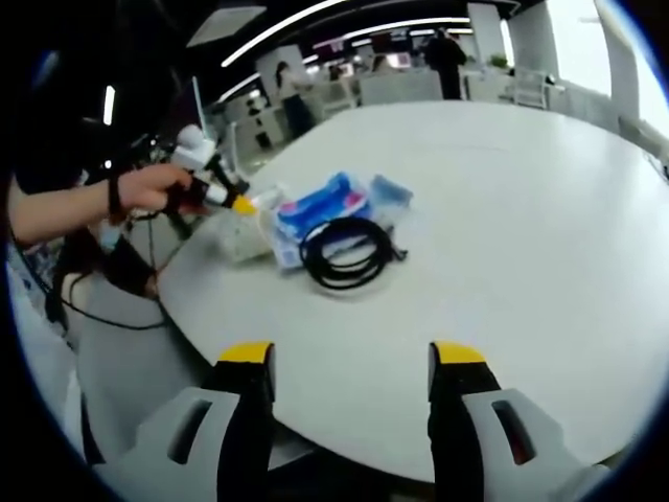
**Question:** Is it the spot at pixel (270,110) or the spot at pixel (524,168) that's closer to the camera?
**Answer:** The spot at pixel (524,168).

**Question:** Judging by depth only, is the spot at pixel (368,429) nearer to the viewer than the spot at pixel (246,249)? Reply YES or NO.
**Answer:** YES.

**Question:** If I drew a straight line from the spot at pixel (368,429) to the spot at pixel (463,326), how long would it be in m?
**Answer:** 0.125 m.

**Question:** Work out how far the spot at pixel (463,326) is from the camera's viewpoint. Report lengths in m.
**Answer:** 0.175 m.

